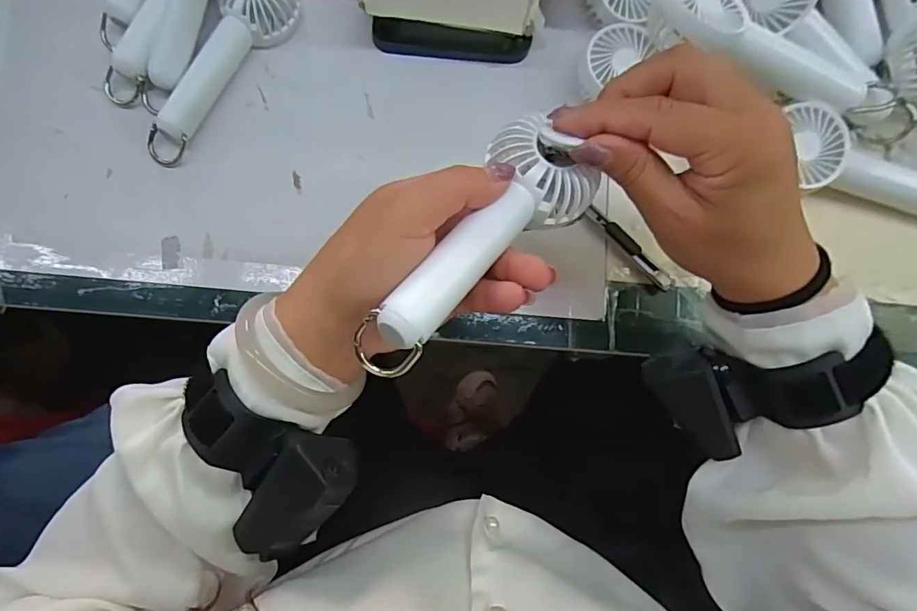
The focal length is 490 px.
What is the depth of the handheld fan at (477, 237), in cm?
22.2
